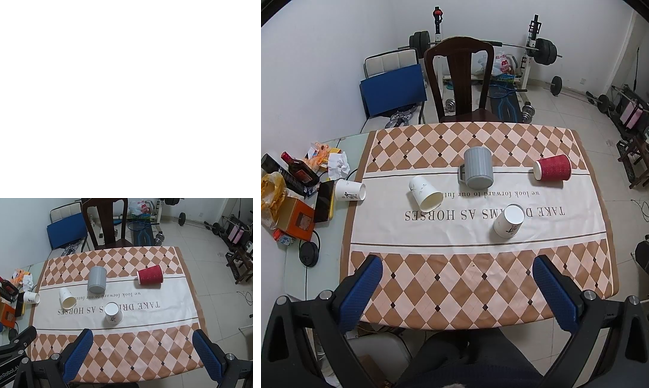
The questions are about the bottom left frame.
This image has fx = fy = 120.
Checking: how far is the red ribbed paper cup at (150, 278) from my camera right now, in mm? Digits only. 554
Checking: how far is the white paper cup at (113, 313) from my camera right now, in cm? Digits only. 43.6
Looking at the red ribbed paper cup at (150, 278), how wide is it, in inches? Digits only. 4.6
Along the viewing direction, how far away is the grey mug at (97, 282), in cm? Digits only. 50.4
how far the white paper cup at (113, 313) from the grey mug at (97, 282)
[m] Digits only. 0.164
